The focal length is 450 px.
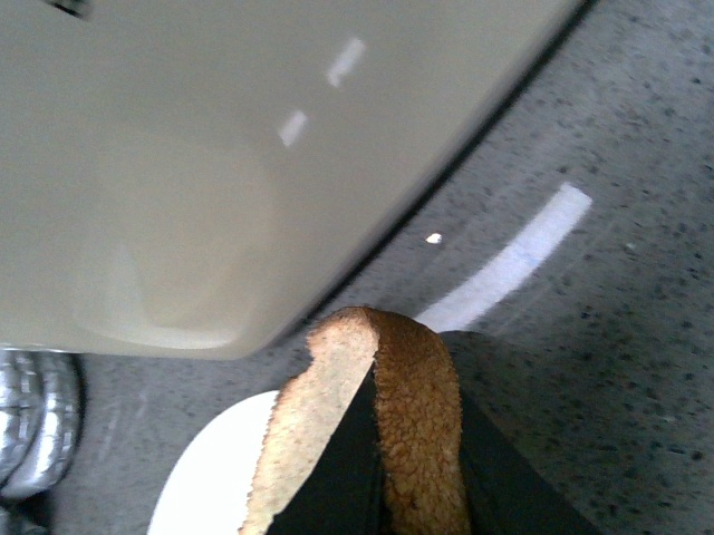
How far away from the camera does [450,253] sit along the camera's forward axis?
16.0cm

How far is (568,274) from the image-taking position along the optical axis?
136mm

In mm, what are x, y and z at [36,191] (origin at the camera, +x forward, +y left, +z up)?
(89, 65, 17)

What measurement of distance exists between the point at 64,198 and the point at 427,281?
11.4 cm

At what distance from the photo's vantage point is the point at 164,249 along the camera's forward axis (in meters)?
0.117

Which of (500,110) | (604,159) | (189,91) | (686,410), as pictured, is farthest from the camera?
(500,110)

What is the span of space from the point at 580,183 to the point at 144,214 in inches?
4.98

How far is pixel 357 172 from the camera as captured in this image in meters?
0.132

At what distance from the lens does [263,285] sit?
5.85 inches

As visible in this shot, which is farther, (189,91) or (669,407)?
(669,407)

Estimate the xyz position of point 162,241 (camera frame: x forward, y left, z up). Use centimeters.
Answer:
(11.5, 5.0, 0.8)

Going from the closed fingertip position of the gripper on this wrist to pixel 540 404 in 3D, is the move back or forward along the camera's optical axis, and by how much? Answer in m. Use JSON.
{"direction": "forward", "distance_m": 0.033}

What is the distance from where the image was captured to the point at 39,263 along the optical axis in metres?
0.102

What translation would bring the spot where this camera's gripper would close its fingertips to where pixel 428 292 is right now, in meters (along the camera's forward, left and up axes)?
(0.061, -0.018, 0.015)

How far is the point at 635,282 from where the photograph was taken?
0.410 ft

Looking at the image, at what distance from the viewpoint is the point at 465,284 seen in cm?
15.4

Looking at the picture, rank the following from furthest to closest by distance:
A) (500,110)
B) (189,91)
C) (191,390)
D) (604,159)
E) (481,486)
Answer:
(191,390) → (500,110) → (604,159) → (189,91) → (481,486)

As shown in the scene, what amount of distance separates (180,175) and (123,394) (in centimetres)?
21.9

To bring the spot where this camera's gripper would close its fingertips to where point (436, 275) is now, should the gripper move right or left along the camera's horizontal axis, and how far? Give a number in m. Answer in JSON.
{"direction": "right", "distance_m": 0.021}

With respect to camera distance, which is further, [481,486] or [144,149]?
[144,149]

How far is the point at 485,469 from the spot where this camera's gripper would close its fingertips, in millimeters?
37

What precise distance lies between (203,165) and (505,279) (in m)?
0.099

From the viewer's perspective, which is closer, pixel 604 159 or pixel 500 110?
pixel 604 159

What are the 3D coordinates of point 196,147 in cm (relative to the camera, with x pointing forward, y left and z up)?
(10.0, 3.6, 2.8)

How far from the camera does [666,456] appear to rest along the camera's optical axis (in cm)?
11.3

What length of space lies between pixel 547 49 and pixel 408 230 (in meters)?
0.079

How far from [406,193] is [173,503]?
17.3cm
